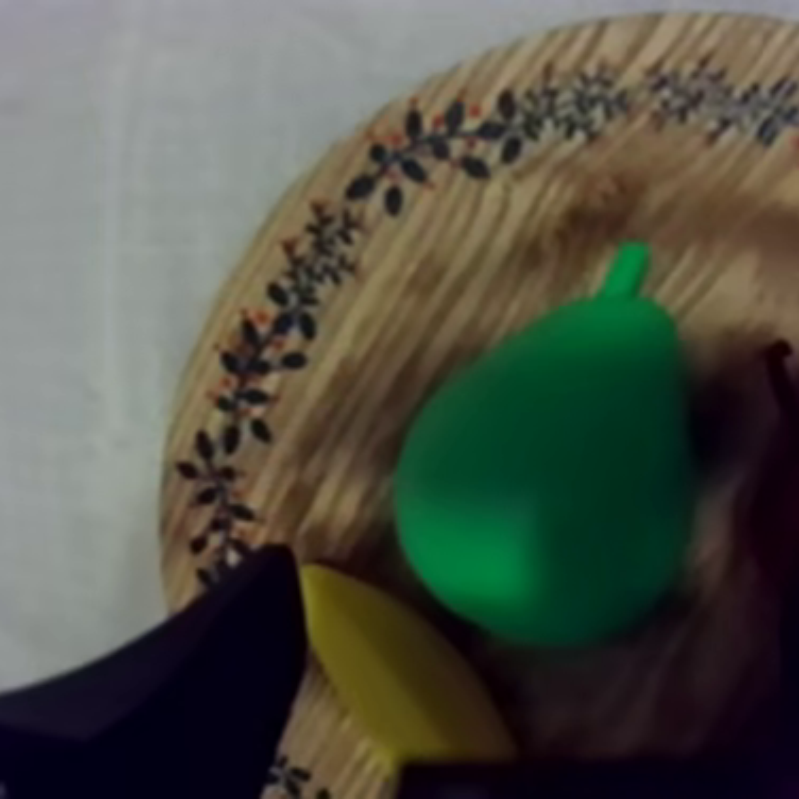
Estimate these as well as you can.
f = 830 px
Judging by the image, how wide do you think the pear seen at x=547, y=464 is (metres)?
Somewhere near 0.071 m.

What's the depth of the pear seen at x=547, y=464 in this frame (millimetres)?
It's about 163 mm away.

